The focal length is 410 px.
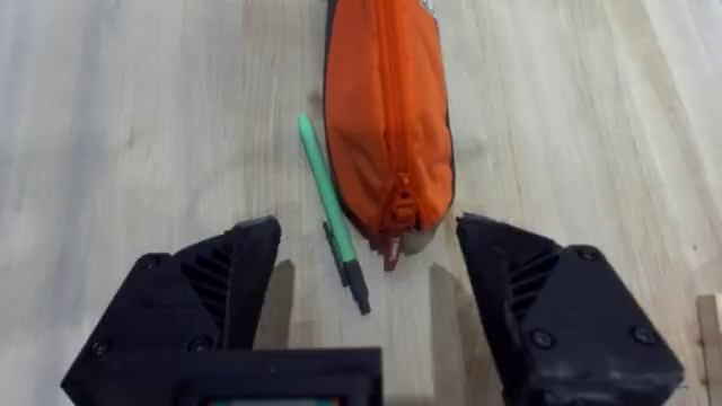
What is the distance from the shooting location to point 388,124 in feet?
0.708

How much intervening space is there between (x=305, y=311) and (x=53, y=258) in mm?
157

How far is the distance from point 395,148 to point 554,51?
8.89 inches

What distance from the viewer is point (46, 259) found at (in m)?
0.251

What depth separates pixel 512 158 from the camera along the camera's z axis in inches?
12.42

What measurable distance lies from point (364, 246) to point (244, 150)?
0.108m

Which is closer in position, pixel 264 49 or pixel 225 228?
pixel 225 228

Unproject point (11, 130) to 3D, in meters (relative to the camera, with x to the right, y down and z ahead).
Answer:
(-0.236, -0.045, 0.274)

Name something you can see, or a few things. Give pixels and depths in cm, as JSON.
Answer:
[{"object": "bag", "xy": [389, 113], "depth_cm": 21.7}, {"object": "pen", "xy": [328, 192], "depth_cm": 28.0}]

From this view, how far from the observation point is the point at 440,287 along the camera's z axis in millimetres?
277

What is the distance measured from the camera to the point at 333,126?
262mm

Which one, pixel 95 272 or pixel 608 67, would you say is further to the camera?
pixel 608 67

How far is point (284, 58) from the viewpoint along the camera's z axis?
1.045 feet

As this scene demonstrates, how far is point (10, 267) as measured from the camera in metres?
0.247

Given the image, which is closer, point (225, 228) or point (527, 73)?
point (225, 228)

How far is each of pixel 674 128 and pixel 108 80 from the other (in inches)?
17.52

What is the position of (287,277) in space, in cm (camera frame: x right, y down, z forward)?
(-5.1, 5.2, 26.6)

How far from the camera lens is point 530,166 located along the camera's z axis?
0.315 meters
